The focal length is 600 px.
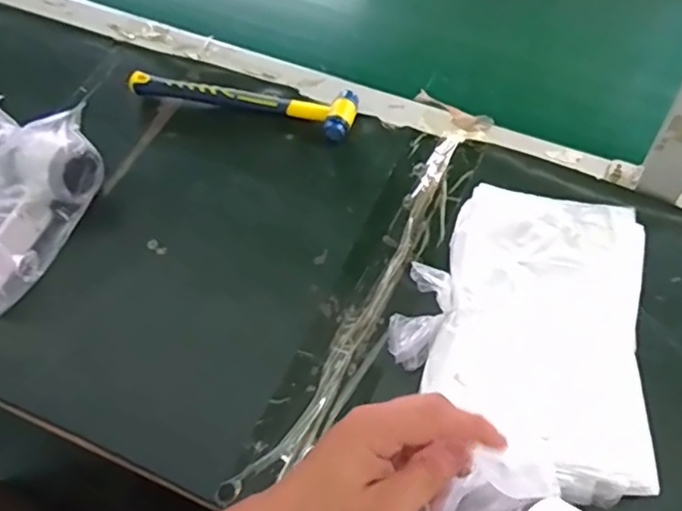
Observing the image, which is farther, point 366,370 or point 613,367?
point 366,370

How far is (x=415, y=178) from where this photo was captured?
0.598m

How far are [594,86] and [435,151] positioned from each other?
0.713ft

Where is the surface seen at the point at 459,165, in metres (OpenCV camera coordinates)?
(0.118, -0.087, 0.586)

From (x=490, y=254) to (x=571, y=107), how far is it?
27.7cm

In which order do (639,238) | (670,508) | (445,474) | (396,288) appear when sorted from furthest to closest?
1. (396,288)
2. (639,238)
3. (670,508)
4. (445,474)

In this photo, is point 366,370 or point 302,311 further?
point 302,311

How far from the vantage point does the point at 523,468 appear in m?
0.352

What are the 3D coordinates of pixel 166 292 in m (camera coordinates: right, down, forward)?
(-0.158, 0.036, 0.570)

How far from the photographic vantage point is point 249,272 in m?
0.573

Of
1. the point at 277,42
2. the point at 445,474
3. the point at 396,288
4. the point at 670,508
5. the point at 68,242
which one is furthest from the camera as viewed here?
the point at 277,42

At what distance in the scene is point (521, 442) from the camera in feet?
1.216

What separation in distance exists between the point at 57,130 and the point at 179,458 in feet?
1.054

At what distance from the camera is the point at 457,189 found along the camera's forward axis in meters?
0.572

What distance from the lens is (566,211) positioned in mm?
477

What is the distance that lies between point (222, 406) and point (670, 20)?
2.169 ft

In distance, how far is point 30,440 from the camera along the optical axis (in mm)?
1317

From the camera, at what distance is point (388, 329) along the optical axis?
1.665 feet

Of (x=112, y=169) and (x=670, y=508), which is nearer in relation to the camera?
(x=670, y=508)

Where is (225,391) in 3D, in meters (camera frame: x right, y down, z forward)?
(-0.094, 0.114, 0.505)

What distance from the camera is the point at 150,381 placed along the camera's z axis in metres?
0.521

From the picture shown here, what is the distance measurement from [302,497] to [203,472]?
17.7 centimetres

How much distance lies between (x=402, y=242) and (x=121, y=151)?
0.330 meters
